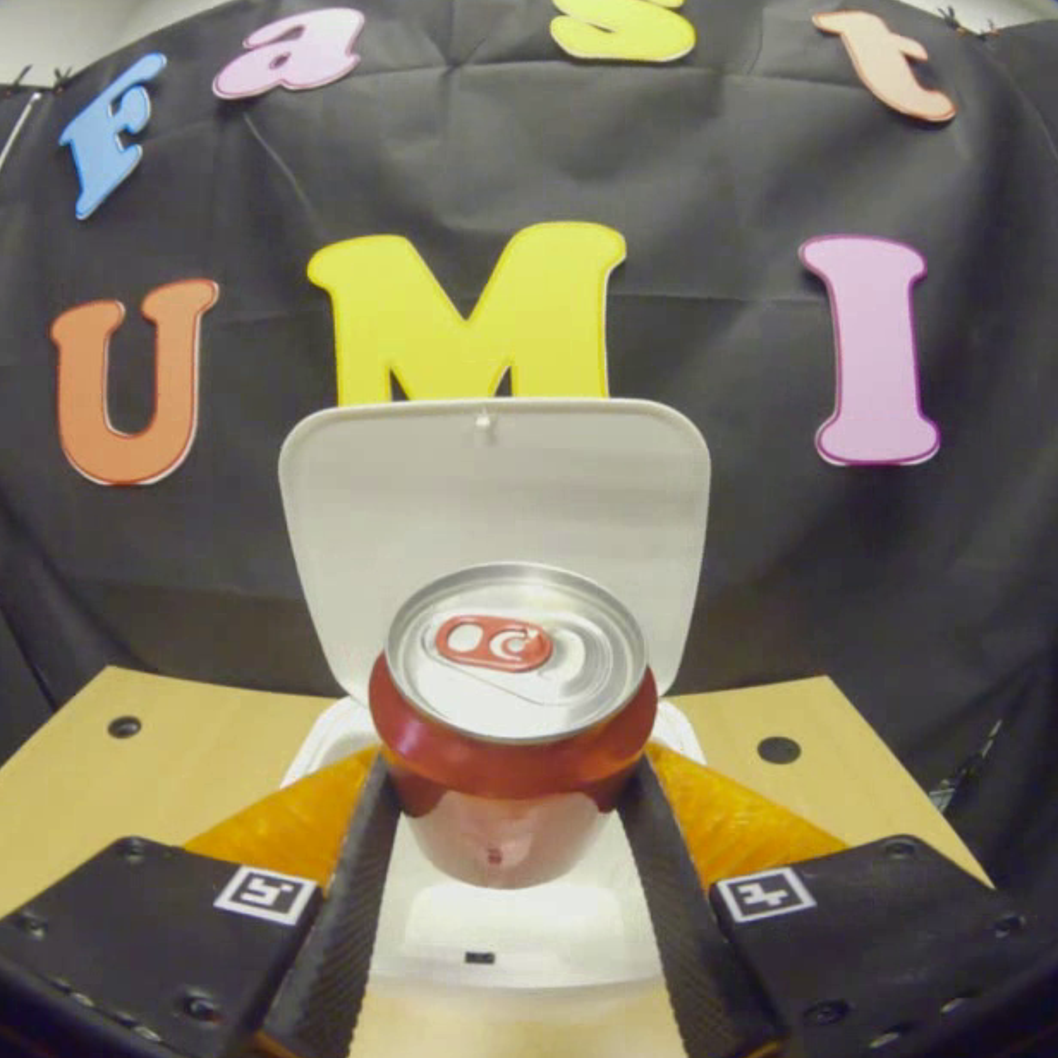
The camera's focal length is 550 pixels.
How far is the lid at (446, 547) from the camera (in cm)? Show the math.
Real span ~ 19.0 cm
Edges: (294, 551), (703, 542)
Span in the image = sqrt((703 - 294)**2 + (551 - 542)**2) = 409 px
Depth = focal length * real span / span in the image = 550 * 19.0 / 409 = 25.6 cm
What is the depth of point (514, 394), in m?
0.570
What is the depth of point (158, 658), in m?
0.693
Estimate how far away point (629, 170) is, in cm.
49.5
